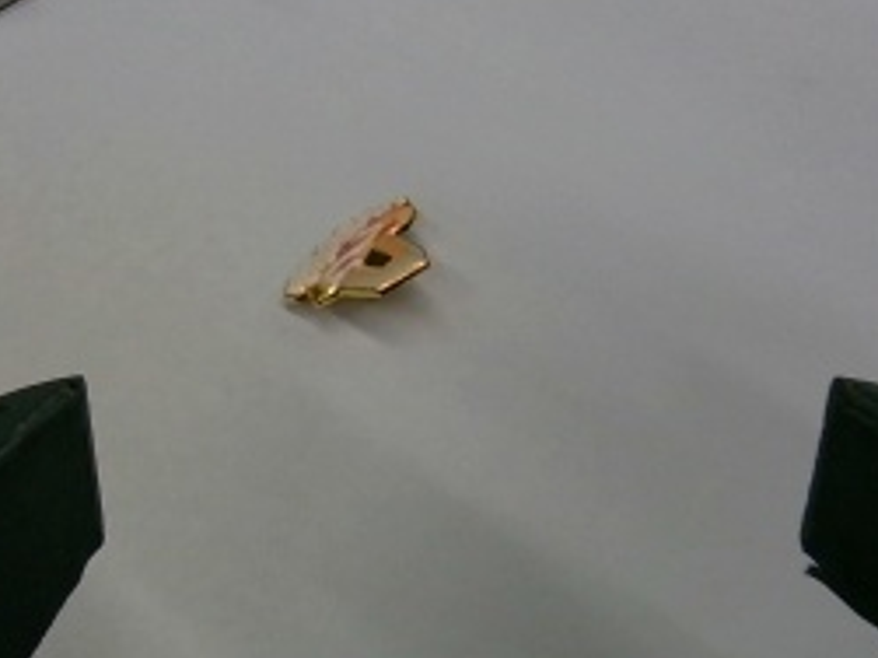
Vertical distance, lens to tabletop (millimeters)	136
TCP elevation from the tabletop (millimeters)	37
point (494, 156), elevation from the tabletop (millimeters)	0
